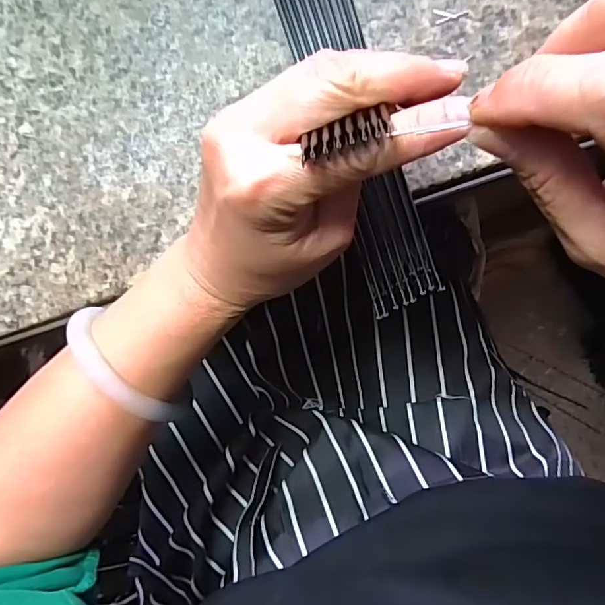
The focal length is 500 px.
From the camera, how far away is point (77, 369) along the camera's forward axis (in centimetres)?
23.7

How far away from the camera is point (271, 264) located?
0.200m

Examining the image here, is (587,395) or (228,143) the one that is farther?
(587,395)

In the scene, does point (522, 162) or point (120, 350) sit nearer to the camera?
point (522, 162)

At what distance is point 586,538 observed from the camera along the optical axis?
0.231m

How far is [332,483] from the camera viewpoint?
1.177 ft

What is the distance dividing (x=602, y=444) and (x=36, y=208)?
107.9 cm

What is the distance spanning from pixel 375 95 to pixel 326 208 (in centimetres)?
4.5

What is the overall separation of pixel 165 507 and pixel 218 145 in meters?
0.329

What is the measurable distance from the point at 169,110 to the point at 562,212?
0.211m

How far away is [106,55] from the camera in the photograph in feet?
0.950

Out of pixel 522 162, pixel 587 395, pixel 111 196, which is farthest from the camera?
pixel 587 395

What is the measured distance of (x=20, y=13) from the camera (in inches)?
11.73

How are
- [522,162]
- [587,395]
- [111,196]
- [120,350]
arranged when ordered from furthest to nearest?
[587,395], [111,196], [120,350], [522,162]

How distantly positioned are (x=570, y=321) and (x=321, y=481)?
78.9 centimetres

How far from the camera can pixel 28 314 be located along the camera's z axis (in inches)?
11.75

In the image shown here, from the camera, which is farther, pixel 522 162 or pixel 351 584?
pixel 351 584

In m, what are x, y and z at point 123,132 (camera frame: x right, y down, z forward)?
(-0.092, -0.087, 0.288)

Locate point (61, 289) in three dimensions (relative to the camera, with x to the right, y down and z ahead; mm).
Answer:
(-129, -4, 295)

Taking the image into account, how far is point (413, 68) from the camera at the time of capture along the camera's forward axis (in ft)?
0.581

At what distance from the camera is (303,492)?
1.187ft

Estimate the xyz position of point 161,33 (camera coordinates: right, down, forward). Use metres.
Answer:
(-0.070, -0.136, 0.285)

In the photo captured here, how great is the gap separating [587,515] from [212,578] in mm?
276
